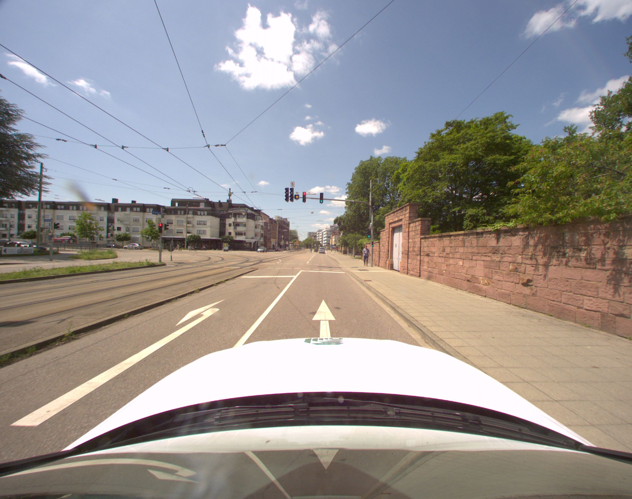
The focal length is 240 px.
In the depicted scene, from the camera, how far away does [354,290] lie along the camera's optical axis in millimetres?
8343

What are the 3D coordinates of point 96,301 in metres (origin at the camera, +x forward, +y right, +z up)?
(6.17, -5.85, -1.38)

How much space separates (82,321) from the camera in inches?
175

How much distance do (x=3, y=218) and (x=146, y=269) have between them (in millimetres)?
93751

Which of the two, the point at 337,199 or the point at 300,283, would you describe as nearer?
the point at 300,283

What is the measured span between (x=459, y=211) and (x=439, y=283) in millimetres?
11462

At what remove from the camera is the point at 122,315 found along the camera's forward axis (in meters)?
5.18

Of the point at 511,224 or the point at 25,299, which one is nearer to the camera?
the point at 511,224

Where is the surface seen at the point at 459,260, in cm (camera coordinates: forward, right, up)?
(812, 477, -42)

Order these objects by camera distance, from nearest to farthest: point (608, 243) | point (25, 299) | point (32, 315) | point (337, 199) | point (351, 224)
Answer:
point (608, 243)
point (32, 315)
point (25, 299)
point (337, 199)
point (351, 224)

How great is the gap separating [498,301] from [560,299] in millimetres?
1415

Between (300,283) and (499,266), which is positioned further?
(300,283)

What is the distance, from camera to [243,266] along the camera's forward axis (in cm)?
1733

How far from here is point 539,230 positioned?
516cm

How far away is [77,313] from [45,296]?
2.98 m

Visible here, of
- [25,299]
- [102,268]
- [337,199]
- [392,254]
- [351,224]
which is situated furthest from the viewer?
[351,224]

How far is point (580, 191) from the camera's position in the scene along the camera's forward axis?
4.39 meters

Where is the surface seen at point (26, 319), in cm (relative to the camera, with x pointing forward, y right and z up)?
(458, -570, -137)

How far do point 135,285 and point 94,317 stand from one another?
4.64 m

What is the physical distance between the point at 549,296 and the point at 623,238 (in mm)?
1630

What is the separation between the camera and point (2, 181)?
2270 centimetres

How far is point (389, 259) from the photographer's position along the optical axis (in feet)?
53.7

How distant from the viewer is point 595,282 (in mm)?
4071
